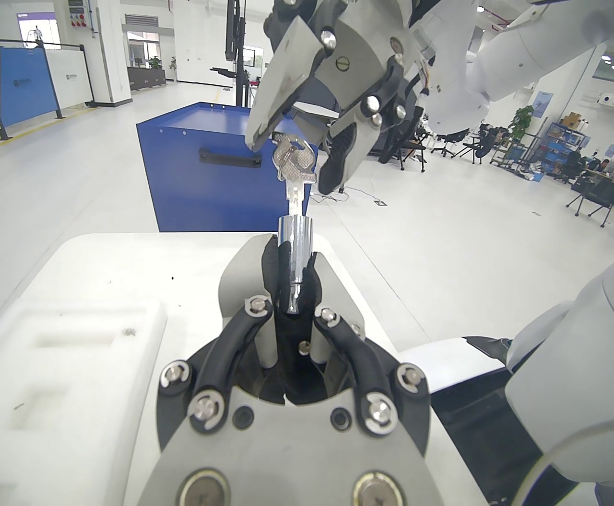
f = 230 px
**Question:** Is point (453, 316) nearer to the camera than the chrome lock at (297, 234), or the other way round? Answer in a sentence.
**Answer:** The chrome lock at (297, 234) is in front.

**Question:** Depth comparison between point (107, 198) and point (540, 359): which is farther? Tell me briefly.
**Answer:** Point (107, 198).

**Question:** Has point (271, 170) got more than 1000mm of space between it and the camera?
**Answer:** no

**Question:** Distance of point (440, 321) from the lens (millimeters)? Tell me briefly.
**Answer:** Approximately 1335mm.

